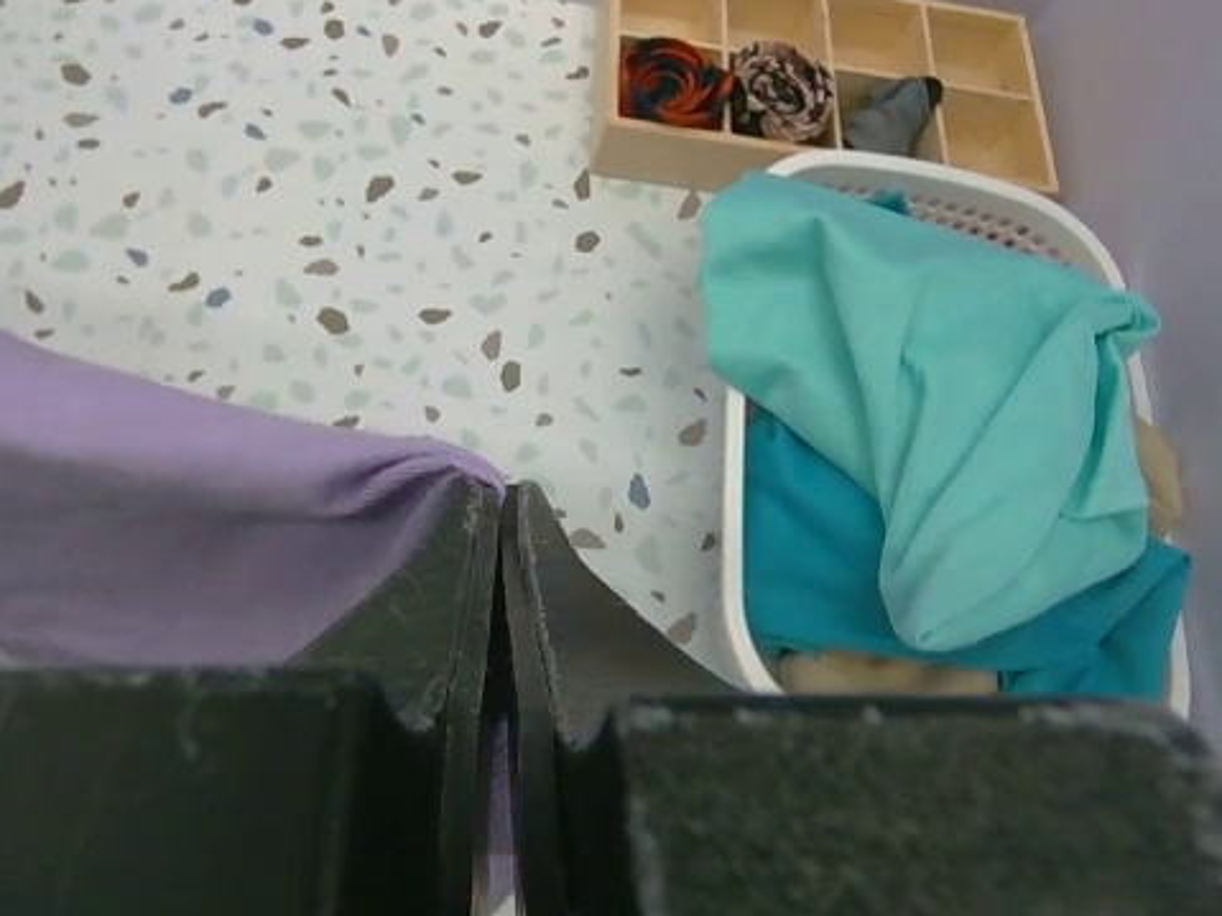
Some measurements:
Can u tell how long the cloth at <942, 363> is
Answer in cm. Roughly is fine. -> It's 23 centimetres long.
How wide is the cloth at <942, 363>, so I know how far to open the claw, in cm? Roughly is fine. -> The cloth at <942, 363>: about 16 centimetres.
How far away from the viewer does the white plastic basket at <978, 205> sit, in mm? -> It's roughly 620 millimetres from the lens.
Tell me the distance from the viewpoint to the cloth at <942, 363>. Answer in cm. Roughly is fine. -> 47 centimetres or so.
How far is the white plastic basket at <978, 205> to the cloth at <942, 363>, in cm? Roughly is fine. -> 20 centimetres or so.
